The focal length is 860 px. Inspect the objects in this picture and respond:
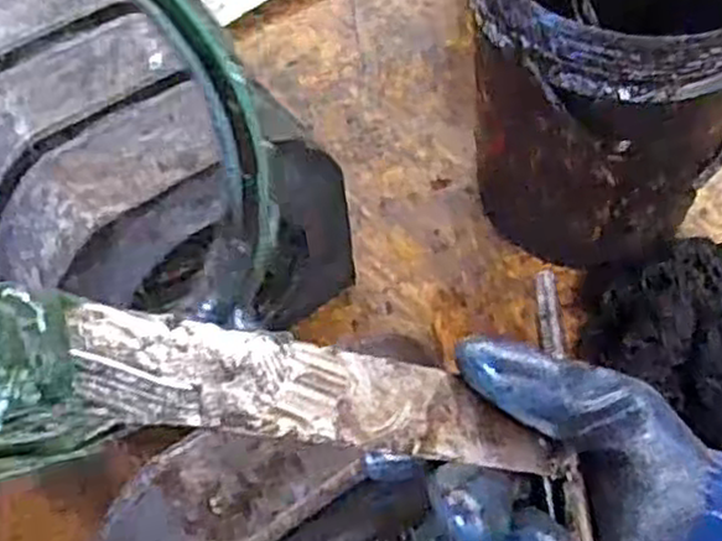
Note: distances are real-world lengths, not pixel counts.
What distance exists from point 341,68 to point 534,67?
1.586 feet

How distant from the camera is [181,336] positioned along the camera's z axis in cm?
28.7

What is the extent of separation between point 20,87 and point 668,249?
64.4 centimetres

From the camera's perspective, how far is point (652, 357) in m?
0.872

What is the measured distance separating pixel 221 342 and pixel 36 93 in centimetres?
53.6

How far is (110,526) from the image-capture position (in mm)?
588

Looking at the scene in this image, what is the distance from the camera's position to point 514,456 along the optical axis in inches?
12.64

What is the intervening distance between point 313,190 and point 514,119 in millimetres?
207

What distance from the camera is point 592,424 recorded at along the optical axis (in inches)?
11.98

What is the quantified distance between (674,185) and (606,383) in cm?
62.1

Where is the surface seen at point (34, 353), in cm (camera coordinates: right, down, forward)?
(-8.7, 2.2, 25.3)

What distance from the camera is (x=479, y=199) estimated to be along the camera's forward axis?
103.2cm

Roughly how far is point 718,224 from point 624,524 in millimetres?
788

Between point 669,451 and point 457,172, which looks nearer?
point 669,451

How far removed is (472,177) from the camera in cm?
105.1

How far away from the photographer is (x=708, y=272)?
0.891 metres

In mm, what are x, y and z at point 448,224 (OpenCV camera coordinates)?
(108, -56, 1026)

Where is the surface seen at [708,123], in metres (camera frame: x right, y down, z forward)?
(0.343, -0.145, 0.803)

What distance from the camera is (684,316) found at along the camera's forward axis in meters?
0.861
